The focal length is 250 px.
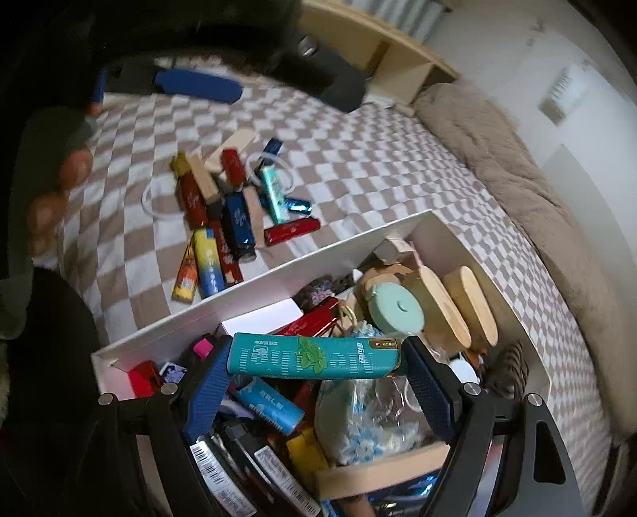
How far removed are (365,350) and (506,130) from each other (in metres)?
1.057

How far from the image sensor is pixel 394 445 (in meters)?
0.126

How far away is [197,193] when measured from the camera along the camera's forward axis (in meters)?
0.254

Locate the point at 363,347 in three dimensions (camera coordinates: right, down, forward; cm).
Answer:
(1.9, 3.4, 10.8)

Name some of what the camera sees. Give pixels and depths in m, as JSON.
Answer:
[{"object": "teal mint-printed rectangular lighter", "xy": [315, 356], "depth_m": 0.103}, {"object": "crowded white cardboard box", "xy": [255, 284], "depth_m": 0.132}]

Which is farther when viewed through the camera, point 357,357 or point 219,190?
point 219,190

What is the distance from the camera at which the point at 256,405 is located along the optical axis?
0.120m

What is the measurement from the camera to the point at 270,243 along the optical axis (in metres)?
0.275

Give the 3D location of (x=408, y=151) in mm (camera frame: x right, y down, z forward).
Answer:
(240, -335, 583)

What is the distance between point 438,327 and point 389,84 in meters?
1.112

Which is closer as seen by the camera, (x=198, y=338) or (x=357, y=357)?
(x=357, y=357)

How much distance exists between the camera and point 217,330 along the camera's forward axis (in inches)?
5.75

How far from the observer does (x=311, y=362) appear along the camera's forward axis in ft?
0.328

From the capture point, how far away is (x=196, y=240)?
222 millimetres

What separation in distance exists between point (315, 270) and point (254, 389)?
9.1 cm

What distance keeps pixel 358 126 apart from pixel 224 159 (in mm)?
410

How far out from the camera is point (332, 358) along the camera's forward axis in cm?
10.2

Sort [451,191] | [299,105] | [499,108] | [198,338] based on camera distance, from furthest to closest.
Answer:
[499,108], [451,191], [299,105], [198,338]
